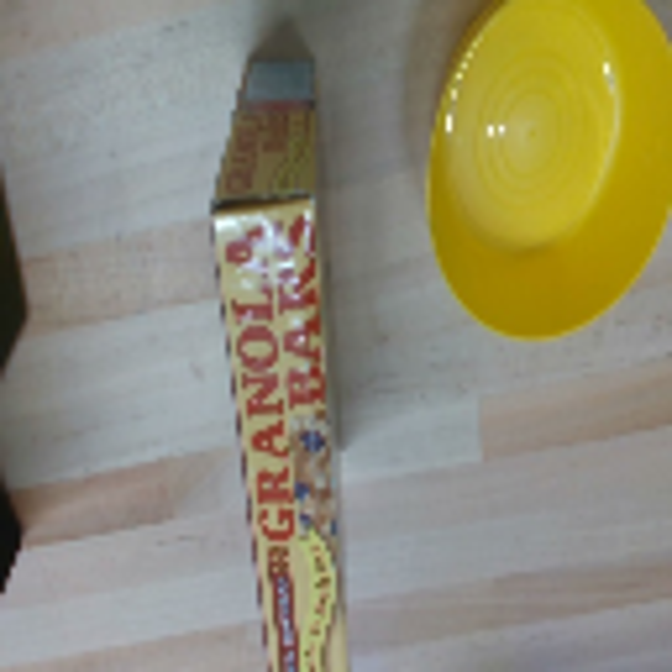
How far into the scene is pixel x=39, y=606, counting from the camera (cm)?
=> approximately 42.7 centimeters
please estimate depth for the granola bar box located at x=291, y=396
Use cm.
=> approximately 20.4 centimeters
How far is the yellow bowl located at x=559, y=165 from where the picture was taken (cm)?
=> approximately 32.2 centimeters
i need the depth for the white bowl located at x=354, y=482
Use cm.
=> not visible
